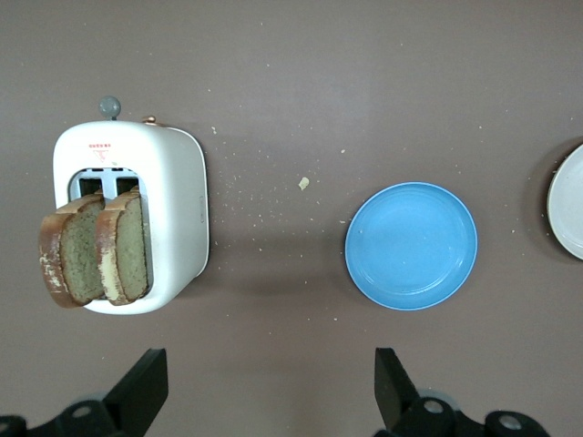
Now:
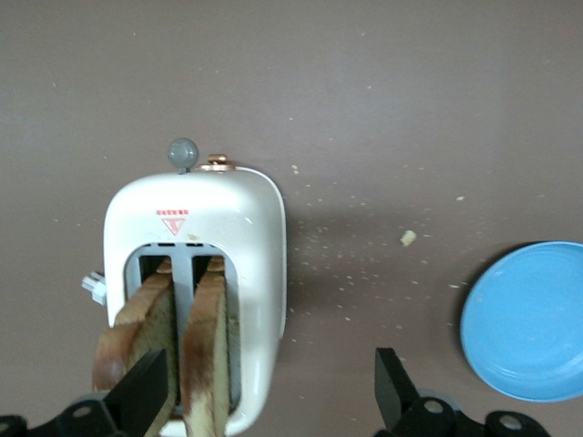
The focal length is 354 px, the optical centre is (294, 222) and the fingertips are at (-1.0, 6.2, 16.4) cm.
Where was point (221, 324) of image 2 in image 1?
[135, 221]
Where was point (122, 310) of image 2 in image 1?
[62, 207]
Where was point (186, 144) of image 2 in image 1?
[110, 99]
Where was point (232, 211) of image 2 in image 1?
[142, 145]
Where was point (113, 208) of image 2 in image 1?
[58, 145]
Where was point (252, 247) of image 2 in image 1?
[158, 171]
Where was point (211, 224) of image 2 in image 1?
[127, 154]
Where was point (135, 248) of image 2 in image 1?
[75, 172]
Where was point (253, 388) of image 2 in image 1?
[163, 275]
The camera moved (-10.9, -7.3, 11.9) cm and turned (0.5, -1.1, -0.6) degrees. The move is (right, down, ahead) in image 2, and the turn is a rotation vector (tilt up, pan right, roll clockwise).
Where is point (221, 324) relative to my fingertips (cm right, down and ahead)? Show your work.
Same point in image 1: (135, 221)
Lens distortion: small
With the camera's turn undone = (135, 221) rotated by (-0.5, 1.1, 0.6) degrees = (143, 222)
Shift in y = 222 − 324 = -102 px
Pixels from centre = 222 − 222 = 0 px
Depth = (focal length × move down − pixels from centre × move ahead) / shift = (354 × (-7.3) − 0 × 11.9) / (-102) = (-2584.2 − 0) / (-102) = -2584.2 / (-102) = 25.3 cm
Right of the camera = (x − centre x) × depth / focal length = (221 − 294) × 25.3 / 354 = -5.2 cm
Down from the camera = (y − centre y) × depth / focal length = (324 − 222) × 25.3 / 354 = 7.3 cm
From the fingertips = (right, down, depth) − fingertips = (-5.2, 7.3, 25.3) − (-1.0, 6.2, 16.4) = (-4.2, 1.1, 8.9) cm
Between the fingers? no
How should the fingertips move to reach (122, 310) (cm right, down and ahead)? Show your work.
Same point in image 1: (62, 207)
Lens distortion: small
With the camera's turn undone = (62, 207) rotated by (-0.5, 1.1, 0.6) degrees = (72, 208)
Shift in y = 208 − 310 = -102 px
Pixels from centre = 208 − 222 = -14 px
Depth = (focal length × move down − pixels from centre × move ahead) / shift = (354 × (-7.3) − (-14) × 11.9) / (-102) = (-2584.2 − (-166.6)) / (-102) = -2417.6 / (-102) = 23.7 cm
Right of the camera ≈ -11.6 cm
Down from the camera ≈ 6.0 cm
From the fingertips = (right, down, depth) − fingertips = (-11.6, 6.0, 23.7) − (-1.0, 6.2, 16.4) = (-10.6, -0.2, 7.3) cm
Between the fingers? no
